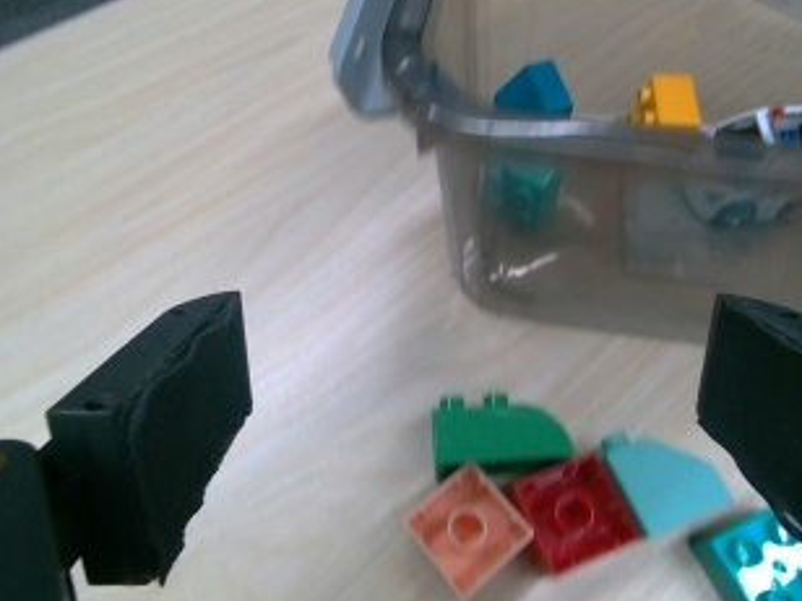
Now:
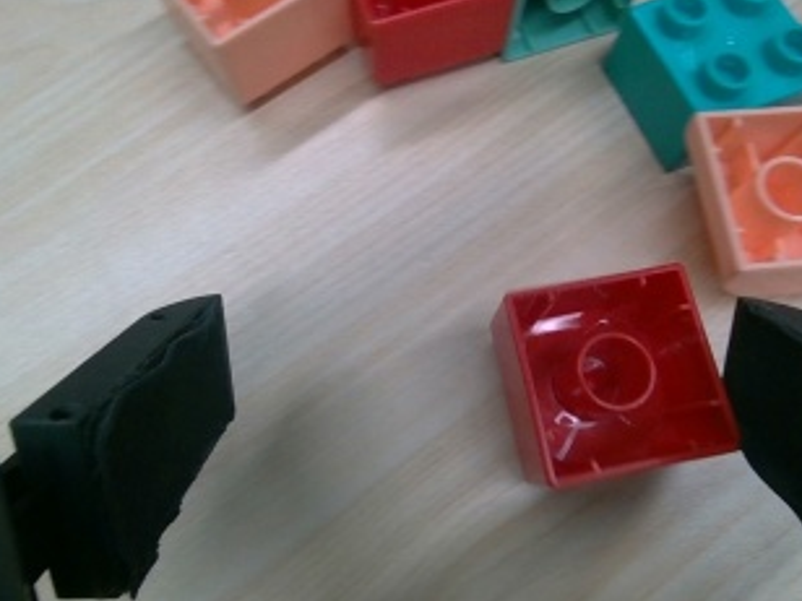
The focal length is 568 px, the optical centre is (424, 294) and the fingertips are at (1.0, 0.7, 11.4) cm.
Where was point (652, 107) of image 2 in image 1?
[729, 596]
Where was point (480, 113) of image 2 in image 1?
[613, 589]
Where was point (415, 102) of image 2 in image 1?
[568, 582]
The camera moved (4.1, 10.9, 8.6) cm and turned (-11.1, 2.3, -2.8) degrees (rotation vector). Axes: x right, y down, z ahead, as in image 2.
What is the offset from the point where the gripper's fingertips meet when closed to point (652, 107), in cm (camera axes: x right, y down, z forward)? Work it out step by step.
Match in image 1: (729, 596)
Lens distortion: small
Corrected for the turn = (729, 596) rotated by (11.1, -2.3, 2.8) degrees = (667, 475)
Parallax in y = 475 - 107 = 368 px
Pixels from centre = 475 - 294 = 181 px
Depth = (focal length × move down - pixels from centre × move ahead) / parallax = (568 × 10.9 - 181 × 8.6) / 368 = (6191.2 - 1556.6) / 368 = 4634.6 / 368 = 12.6 cm
Right of the camera = (x - centre x) × depth / focal length = (652 - 424) × 12.6 / 568 = 5.1 cm
Down from the camera = (y - centre y) × depth / focal length = (107 - 294) × 12.6 / 568 = -4.1 cm
Offset = (right, down, depth) - fingertips = (5.1, -4.1, 12.6) - (1.0, 0.7, 11.4) = (4.1, -4.8, 1.2) cm
Between the fingers? no
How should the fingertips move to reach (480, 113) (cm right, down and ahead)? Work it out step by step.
Match in image 1: (613, 589)
Lens distortion: small
Corrected for the turn = (613, 589) rotated by (11.1, -2.3, 2.8) degrees = (564, 465)
Parallax in y = 465 - 113 = 352 px
Pixels from centre = 465 - 294 = 171 px
Depth = (focal length × move down - pixels from centre × move ahead) / parallax = (568 × 10.9 - 171 × 8.6) / 352 = (6191.2 - 1470.6) / 352 = 4720.6 / 352 = 13.4 cm
Right of the camera = (x - centre x) × depth / focal length = (480 - 424) × 13.4 / 568 = 1.3 cm
Down from the camera = (y - centre y) × depth / focal length = (113 - 294) × 13.4 / 568 = -4.3 cm
Offset = (right, down, depth) - fingertips = (1.3, -4.3, 13.4) - (1.0, 0.7, 11.4) = (0.3, -5.0, 2.0) cm
Between the fingers? no
